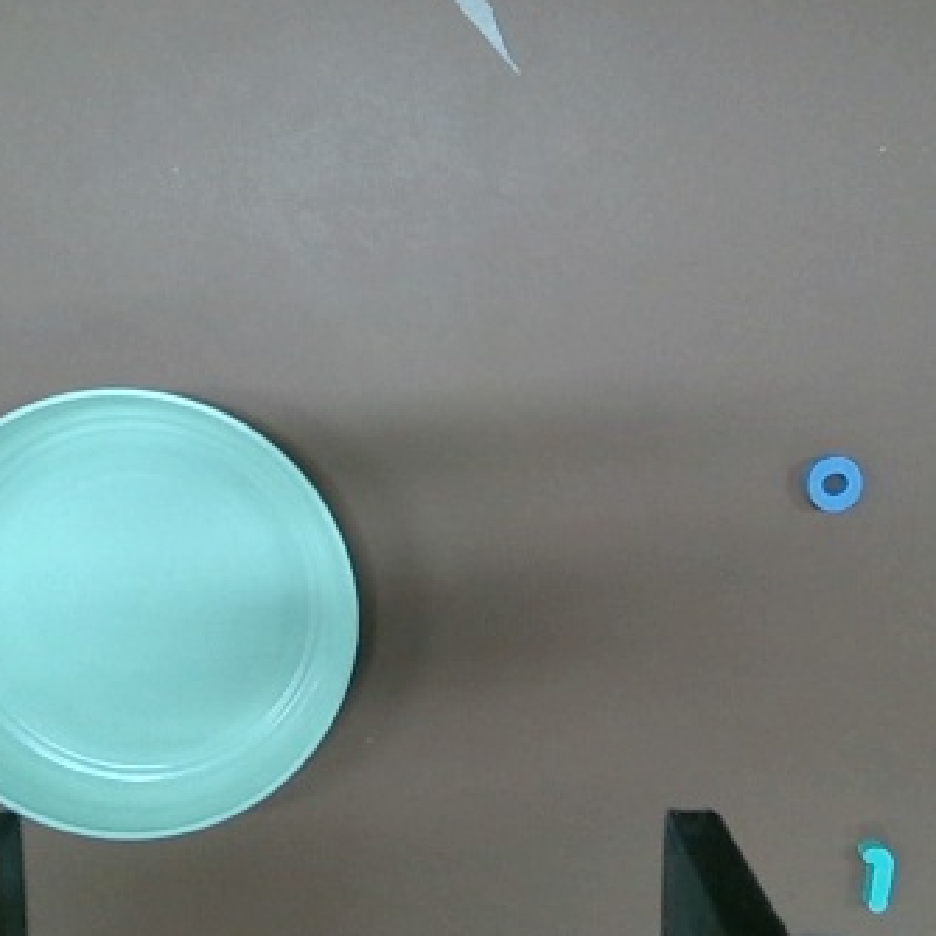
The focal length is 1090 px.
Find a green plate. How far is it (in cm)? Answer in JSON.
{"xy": [121, 587], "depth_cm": 48.0}
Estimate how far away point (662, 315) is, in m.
0.475
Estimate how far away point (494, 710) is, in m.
0.497
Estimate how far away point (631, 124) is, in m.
0.463
